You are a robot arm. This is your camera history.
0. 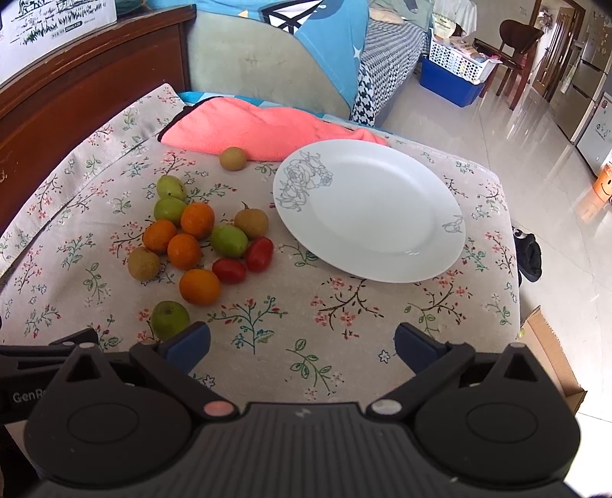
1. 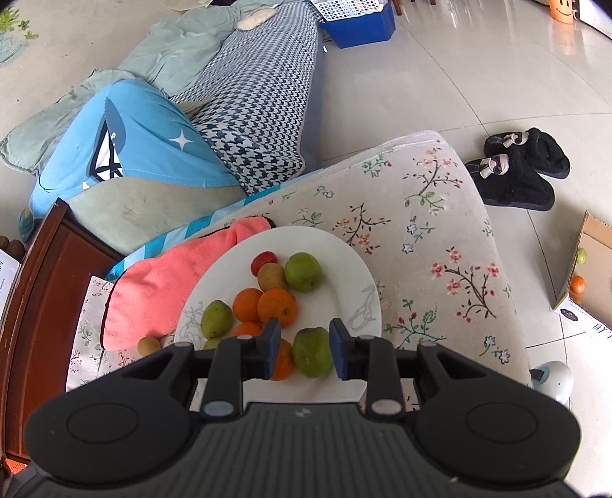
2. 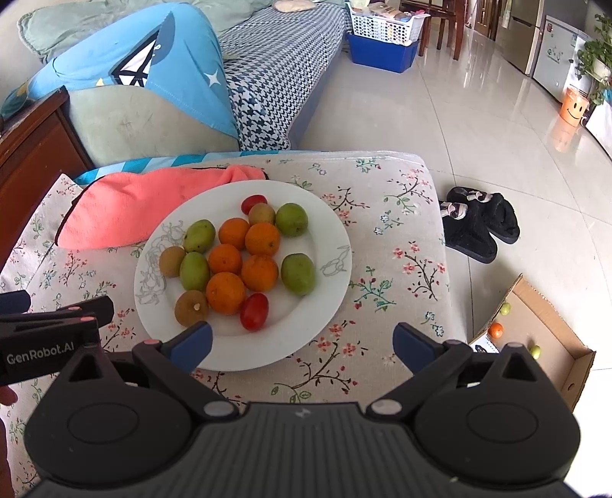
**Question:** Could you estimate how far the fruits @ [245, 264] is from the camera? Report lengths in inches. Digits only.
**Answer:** 9.0

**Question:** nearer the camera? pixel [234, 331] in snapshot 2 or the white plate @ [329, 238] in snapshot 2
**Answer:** pixel [234, 331] in snapshot 2

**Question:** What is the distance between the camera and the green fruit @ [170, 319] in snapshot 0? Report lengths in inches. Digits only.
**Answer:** 6.9

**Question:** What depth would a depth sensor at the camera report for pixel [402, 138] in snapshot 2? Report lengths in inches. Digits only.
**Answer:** 35.6

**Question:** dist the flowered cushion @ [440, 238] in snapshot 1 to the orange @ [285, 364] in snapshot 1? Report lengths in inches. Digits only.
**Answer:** 6.0

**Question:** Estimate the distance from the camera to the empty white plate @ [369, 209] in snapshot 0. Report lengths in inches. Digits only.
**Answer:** 11.1

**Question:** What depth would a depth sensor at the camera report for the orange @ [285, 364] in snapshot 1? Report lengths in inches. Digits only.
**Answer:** 7.4

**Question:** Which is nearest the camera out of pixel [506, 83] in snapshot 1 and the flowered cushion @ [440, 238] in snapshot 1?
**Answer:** flowered cushion @ [440, 238] in snapshot 1

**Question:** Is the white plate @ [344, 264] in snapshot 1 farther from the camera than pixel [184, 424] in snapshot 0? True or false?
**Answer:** true

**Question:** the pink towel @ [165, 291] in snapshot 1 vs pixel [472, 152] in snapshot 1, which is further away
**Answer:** pixel [472, 152] in snapshot 1

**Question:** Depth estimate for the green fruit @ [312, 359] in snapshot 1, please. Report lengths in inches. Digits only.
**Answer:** 7.1

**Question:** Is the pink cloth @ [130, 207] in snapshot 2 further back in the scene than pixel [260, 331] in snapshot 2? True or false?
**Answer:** true

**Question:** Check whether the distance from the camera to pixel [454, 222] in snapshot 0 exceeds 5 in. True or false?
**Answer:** true

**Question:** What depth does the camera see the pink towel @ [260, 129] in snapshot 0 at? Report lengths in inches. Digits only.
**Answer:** 12.6

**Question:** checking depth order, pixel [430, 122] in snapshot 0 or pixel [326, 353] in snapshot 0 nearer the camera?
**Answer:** pixel [326, 353] in snapshot 0

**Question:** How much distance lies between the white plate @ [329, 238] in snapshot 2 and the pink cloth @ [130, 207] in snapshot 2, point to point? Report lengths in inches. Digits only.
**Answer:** 9.3

